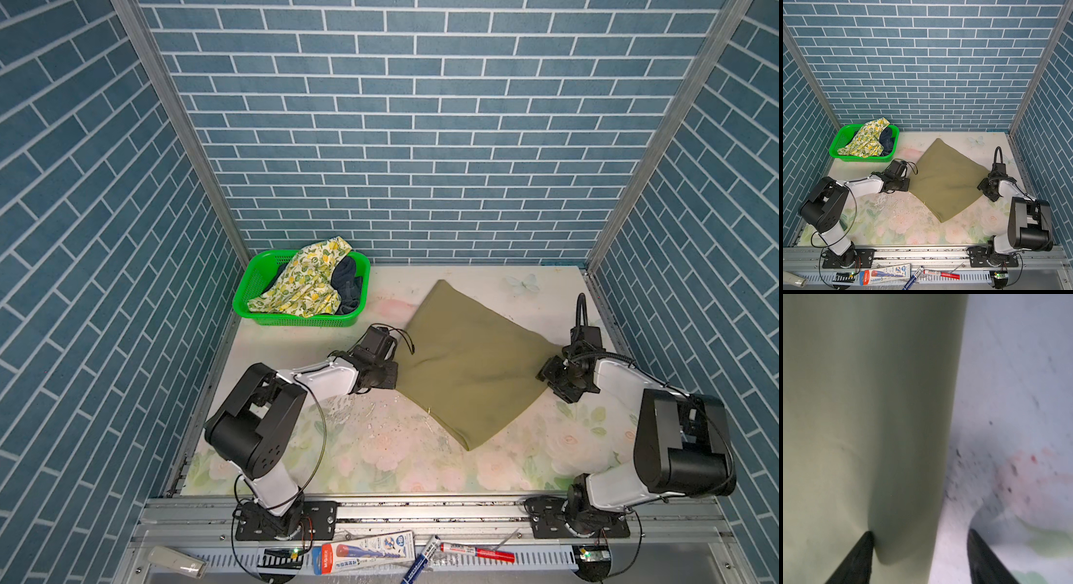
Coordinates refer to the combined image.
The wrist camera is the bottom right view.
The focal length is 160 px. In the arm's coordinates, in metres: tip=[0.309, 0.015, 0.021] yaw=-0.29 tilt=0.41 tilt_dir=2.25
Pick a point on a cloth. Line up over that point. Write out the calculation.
Cloth: pixel (794, 419)
Going straight down, the gripper lands at: (919, 528)
Gap right in the image: about -0.076 m
Gap up in the image: about 0.061 m
Image right, in the arm's axes = (cos(yaw), sin(yaw)) = (cos(-0.29), sin(-0.29)) = (0.958, -0.286)
Image up, in the arm's axes = (-sin(yaw), cos(yaw)) = (0.286, 0.958)
Move = gap right * image right + gap up * image up = -0.076 * (0.958, -0.286) + 0.061 * (0.286, 0.958) = (-0.055, 0.080) m
Target = tip + move = (0.309, 0.015) + (-0.055, 0.080) = (0.254, 0.095) m
Distance to move = sqrt((-0.055)^2 + 0.080^2) = 0.097 m
Already lined up (within 0.02 m)? 0.097 >= 0.02, so no
